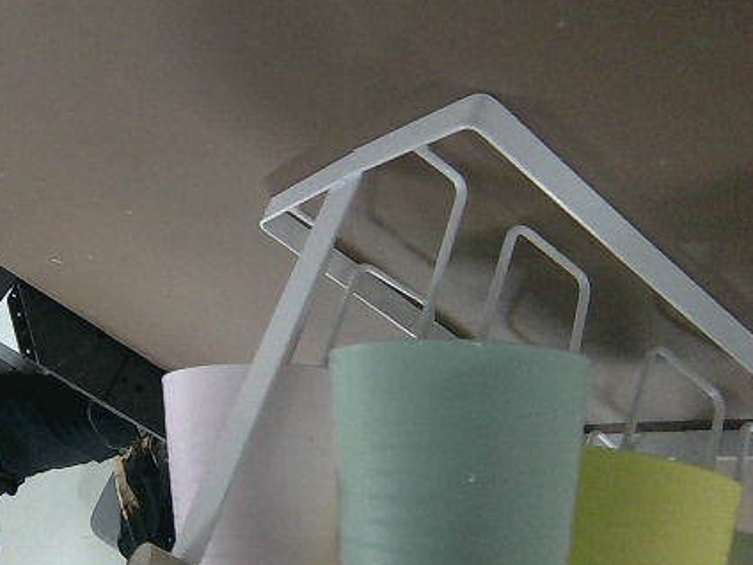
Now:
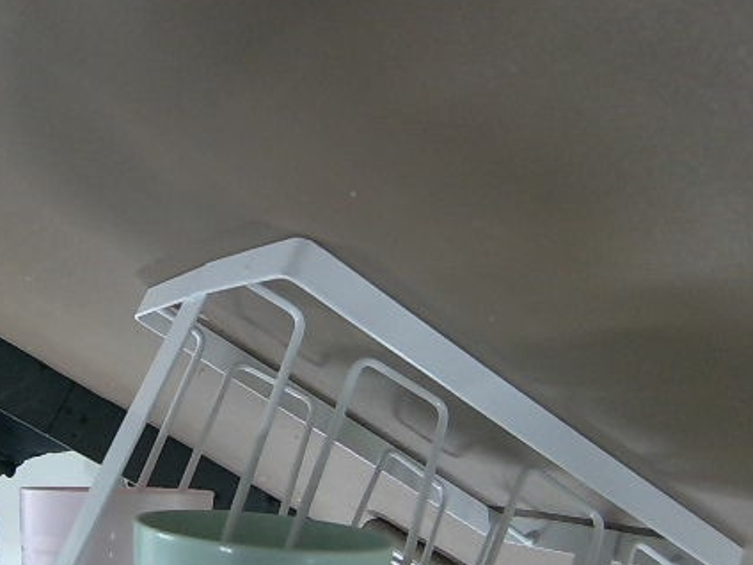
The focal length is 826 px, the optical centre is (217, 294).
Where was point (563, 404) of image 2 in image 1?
[710, 265]
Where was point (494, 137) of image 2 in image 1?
out of view
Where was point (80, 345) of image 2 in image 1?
[157, 296]
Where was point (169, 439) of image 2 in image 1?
hidden
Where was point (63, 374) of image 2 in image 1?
[121, 341]
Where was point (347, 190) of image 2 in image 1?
[551, 23]
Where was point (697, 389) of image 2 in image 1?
out of view
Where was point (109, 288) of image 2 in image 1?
[222, 208]
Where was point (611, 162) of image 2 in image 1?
out of view
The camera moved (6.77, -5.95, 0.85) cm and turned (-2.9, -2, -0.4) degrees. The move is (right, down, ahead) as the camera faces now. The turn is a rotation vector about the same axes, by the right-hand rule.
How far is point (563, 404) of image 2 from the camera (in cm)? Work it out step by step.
In image 1: (710, 265)
Lens distortion: small
Corrected for the turn = (710, 265) rotated by (2.9, 2, 0.4) degrees = (752, 226)
Shift in x = 752 - 563 = 189 px
Pixels from centre = 752 - 217 = 535 px
Depth = (focal length * move right - pixels from centre * move ahead) / shift = (826 * 6.77 - 535 * 0.85) / 189 = (5592.02 - 454.75) / 189 = 5137.27 / 189 = 27.2 cm
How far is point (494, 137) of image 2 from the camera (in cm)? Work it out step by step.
In image 1: out of view, so can't triangulate
Estimated depth: about 16.8 cm
